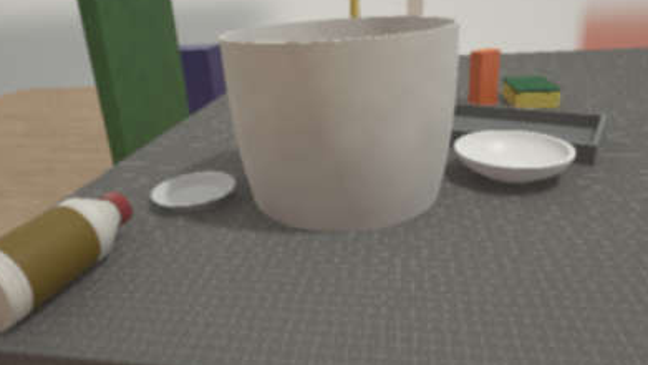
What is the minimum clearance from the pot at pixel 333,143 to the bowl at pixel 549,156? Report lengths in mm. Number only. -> 17
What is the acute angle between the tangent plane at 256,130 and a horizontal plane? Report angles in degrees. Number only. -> 86
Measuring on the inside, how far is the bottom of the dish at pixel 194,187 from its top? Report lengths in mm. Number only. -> 10
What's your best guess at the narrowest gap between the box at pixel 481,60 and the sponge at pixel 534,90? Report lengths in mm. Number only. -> 20
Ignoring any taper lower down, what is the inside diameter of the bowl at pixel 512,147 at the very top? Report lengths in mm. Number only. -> 104
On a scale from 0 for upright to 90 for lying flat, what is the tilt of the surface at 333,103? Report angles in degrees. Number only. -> 2
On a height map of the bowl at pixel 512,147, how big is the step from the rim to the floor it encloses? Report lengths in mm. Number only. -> 25
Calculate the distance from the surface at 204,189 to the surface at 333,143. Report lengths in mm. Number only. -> 193
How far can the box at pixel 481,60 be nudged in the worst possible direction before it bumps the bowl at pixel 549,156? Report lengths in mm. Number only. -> 204
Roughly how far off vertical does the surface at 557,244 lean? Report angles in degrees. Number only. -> 90
